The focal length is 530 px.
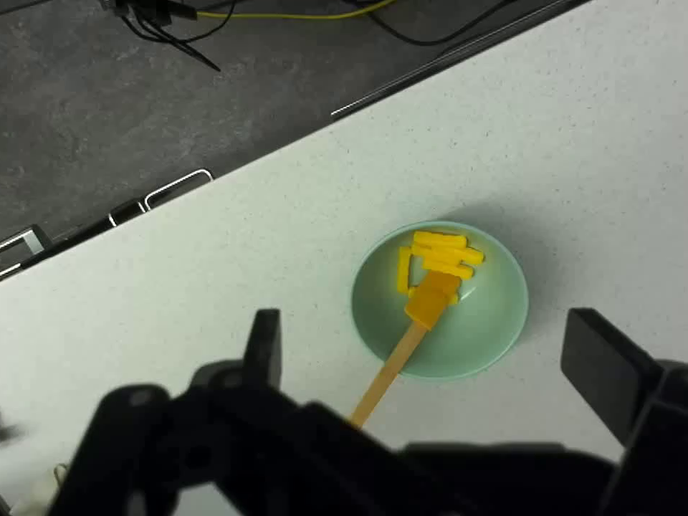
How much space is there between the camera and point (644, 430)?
0.307 feet

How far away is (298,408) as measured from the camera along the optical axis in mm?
98

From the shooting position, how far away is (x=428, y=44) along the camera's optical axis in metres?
1.314

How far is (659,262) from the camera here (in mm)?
553

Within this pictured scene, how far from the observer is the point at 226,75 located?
137.7 centimetres

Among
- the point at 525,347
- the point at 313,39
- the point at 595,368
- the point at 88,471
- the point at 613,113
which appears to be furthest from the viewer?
the point at 313,39

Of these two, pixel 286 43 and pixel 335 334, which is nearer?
pixel 335 334

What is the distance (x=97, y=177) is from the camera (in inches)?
59.75

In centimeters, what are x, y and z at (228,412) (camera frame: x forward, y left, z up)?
(10.5, 2.3, -3.1)

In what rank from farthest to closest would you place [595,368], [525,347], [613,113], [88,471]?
[525,347]
[613,113]
[595,368]
[88,471]

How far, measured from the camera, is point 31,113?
4.814 ft

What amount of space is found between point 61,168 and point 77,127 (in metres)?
0.140

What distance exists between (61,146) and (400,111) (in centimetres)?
131.9

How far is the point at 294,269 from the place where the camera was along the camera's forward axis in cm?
60.1

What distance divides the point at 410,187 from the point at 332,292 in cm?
15.0

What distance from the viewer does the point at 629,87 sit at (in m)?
0.499

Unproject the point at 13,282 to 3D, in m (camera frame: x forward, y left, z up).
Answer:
(0.644, 0.417, -0.031)

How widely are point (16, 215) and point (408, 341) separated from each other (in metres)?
1.544

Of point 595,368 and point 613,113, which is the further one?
point 613,113

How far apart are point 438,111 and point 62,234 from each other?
1.451 meters

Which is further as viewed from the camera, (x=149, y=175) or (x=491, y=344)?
(x=149, y=175)

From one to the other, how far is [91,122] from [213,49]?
419 millimetres

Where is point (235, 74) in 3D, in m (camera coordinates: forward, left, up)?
(1.375, 0.287, 0.485)
